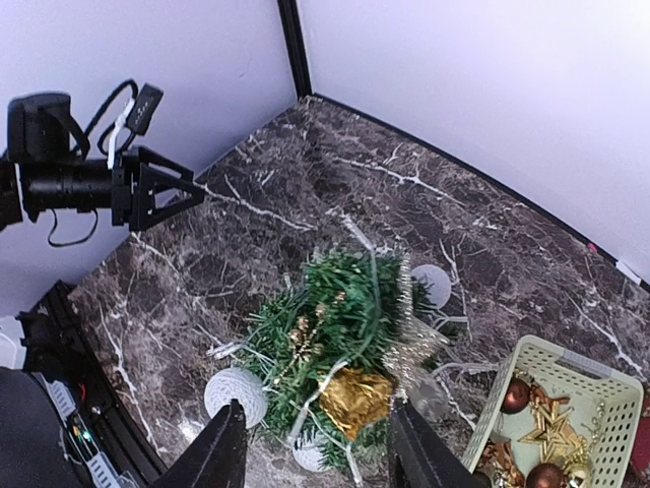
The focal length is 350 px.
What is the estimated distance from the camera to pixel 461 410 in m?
0.39

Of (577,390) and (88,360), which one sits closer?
(577,390)

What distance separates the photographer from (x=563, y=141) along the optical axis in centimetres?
43.8

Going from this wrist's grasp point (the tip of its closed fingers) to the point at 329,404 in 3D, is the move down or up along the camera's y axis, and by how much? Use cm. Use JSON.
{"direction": "down", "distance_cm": 3.7}

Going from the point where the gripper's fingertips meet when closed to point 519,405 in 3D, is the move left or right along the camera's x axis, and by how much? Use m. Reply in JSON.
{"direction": "right", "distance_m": 0.248}

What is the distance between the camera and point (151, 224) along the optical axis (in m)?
0.33

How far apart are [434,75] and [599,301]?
0.48 m

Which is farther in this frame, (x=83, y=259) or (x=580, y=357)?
(x=83, y=259)

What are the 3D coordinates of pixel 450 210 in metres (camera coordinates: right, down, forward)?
(0.228, -0.057, 0.558)

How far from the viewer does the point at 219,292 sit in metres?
0.53

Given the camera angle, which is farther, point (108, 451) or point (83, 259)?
point (83, 259)

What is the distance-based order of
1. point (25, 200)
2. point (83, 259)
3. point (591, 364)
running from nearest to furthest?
point (25, 200) < point (591, 364) < point (83, 259)

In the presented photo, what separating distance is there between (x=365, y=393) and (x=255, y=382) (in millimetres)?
97

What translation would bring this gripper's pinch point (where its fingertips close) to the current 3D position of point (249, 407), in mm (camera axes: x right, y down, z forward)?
(-48, 65, 135)

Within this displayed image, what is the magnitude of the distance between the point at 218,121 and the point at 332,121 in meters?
0.25

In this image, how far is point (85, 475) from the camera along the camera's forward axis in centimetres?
37.7

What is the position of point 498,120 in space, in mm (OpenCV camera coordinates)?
(310, -211, 511)

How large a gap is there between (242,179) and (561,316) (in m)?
0.61

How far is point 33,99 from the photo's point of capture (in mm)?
239

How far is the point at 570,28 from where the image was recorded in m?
0.31

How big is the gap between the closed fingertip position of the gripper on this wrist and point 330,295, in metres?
0.11

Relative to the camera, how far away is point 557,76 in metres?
0.38

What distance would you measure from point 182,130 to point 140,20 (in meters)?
0.25

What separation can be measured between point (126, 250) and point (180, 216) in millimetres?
127

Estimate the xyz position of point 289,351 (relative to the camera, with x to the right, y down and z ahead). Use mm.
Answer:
(-16, 67, 211)

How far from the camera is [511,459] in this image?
13.14 inches

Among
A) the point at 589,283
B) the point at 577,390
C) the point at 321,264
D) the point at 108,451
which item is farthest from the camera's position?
the point at 589,283
